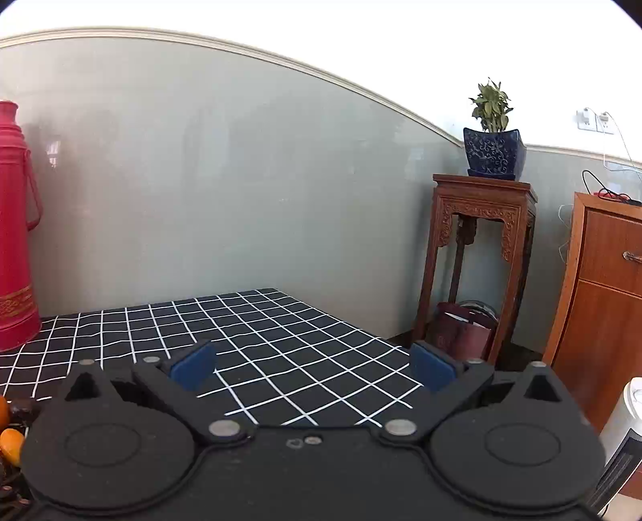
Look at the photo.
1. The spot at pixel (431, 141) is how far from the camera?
The distance between the lens and the spot at pixel (431, 141) is 96.3 centimetres.
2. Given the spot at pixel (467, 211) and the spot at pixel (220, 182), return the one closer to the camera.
Between the spot at pixel (467, 211) and the spot at pixel (220, 182), the lens is nearest to the spot at pixel (220, 182).
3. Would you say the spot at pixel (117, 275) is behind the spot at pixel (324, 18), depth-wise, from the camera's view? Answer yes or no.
No.
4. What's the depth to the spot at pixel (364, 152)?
Relative to the camera, the spot at pixel (364, 152) sits at a depth of 76.6 centimetres.
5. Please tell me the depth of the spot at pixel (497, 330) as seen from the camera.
The spot at pixel (497, 330) is at a depth of 71.9 centimetres.
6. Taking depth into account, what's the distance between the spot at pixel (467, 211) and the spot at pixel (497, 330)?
The straight-line distance between the spot at pixel (467, 211) and the spot at pixel (497, 330) is 35.1 centimetres.
